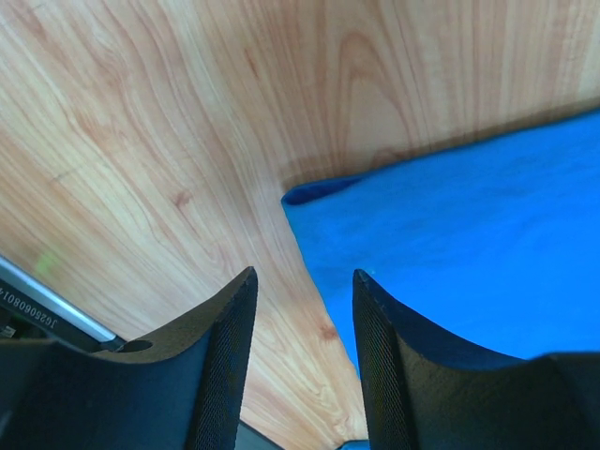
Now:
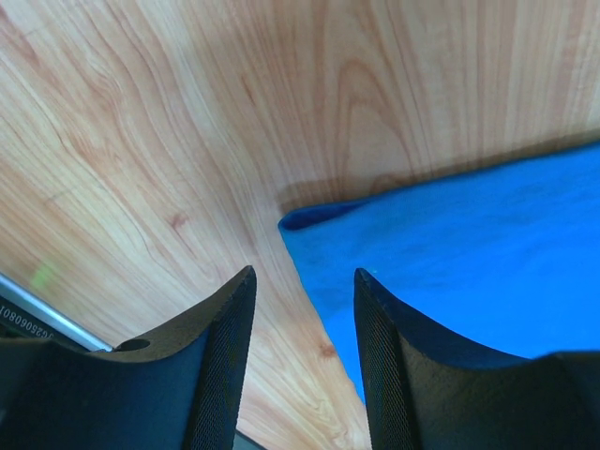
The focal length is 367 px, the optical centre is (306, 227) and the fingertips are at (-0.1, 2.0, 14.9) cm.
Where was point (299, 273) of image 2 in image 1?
[301, 251]
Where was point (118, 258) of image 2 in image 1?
[122, 239]
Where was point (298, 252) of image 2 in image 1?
[301, 229]
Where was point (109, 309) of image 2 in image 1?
[112, 294]
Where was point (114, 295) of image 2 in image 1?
[118, 279]
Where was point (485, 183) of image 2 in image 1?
[481, 155]
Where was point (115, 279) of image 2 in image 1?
[119, 262]
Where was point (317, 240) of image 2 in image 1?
[319, 216]
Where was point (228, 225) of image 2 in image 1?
[231, 203]
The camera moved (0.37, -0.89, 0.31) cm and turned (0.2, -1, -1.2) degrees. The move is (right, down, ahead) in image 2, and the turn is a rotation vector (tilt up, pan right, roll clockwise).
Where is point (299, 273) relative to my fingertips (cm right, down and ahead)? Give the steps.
Match in image 1: (301, 251)
Lens distortion: small
Corrected for the turn = (301, 251) rotated by (-0.2, 1, 1.2) degrees = (307, 252)
Parallax in y = 252 - 273 = -21 px
Pixels from centre = 252 - 227 = 25 px
Depth = (focal length · move down - pixels from centre · move ahead) / parallax = (367 · (-0.89) - 25 · 0.31) / (-21) = (-326.63 - 7.75) / (-21) = -334.38 / (-21) = 15.9 cm
Right of the camera = (x - centre x) · depth / focal length = (299 - 306) · 15.9 / 367 = -0.3 cm
Down from the camera = (y - centre y) · depth / focal length = (273 - 227) · 15.9 / 367 = 2.0 cm
Offset = (right, down, depth) - fingertips = (-0.3, 2.0, 15.9) - (-0.1, 2.0, 14.9) = (-0.2, 0.0, 1.0) cm
Between the fingers? maybe
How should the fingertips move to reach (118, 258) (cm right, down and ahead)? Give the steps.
Match in image 1: (122, 239)
Lens distortion: small
Corrected for the turn = (122, 239) rotated by (-0.2, 1, 1.2) degrees = (130, 236)
Parallax in y = 236 - 258 = -22 px
Pixels from centre = 236 - 227 = 9 px
Depth = (focal length · move down - pixels from centre · move ahead) / parallax = (367 · (-0.89) - 9 · 0.31) / (-22) = (-326.63 - 2.79) / (-22) = -329.42 / (-22) = 15.0 cm
Right of the camera = (x - centre x) · depth / focal length = (118 - 306) · 15.0 / 367 = -7.7 cm
Down from the camera = (y - centre y) · depth / focal length = (258 - 227) · 15.0 / 367 = 1.3 cm
Offset = (right, down, depth) - fingertips = (-7.7, 1.3, 15.0) - (-0.1, 2.0, 14.9) = (-7.6, -0.7, 0.1) cm
Between the fingers? no
